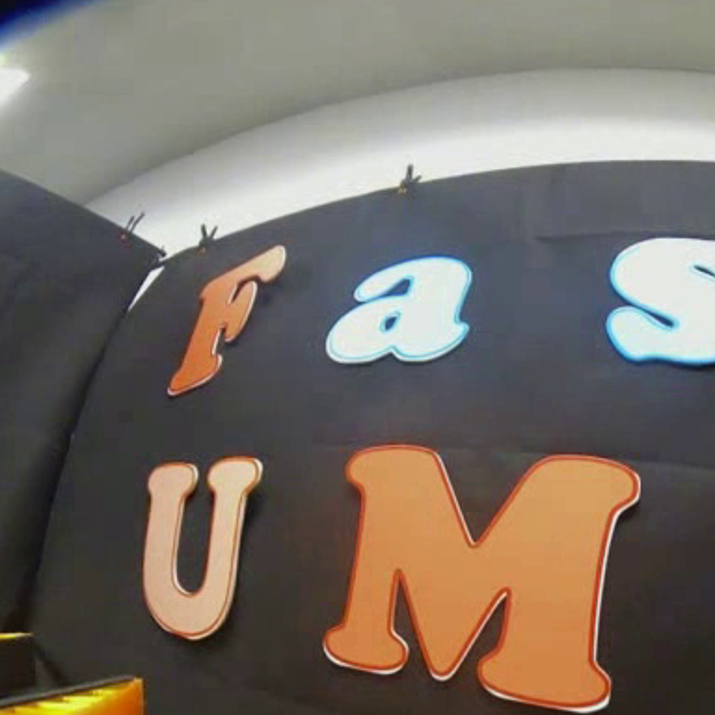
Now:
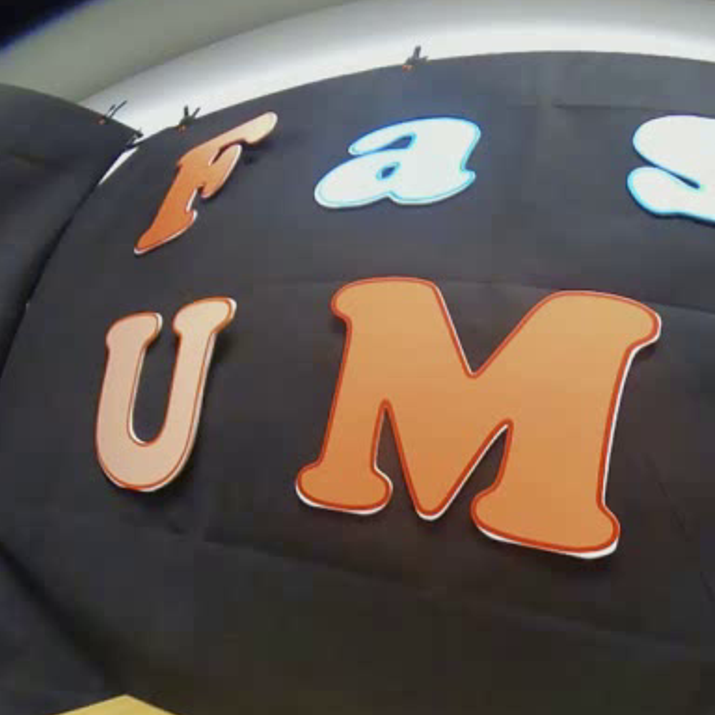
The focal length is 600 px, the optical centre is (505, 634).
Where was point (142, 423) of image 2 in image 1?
[185, 574]
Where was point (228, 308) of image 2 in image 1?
[255, 468]
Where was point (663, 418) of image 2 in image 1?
[646, 576]
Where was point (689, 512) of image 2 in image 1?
[674, 664]
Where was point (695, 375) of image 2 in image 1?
[675, 527]
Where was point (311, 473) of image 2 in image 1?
[337, 635]
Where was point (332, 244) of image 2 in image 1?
[344, 402]
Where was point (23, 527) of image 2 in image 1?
[79, 661]
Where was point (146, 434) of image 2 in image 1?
[189, 585]
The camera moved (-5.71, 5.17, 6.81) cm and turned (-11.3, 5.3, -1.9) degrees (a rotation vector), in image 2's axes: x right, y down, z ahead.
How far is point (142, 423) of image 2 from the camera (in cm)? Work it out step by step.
Same point in image 1: (185, 574)
Lens distortion: too large to triangulate
Depth ~ 67.7 cm
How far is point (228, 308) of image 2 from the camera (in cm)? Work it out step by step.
Same point in image 1: (255, 468)
Lens distortion: too large to triangulate
Depth ~ 60.8 cm
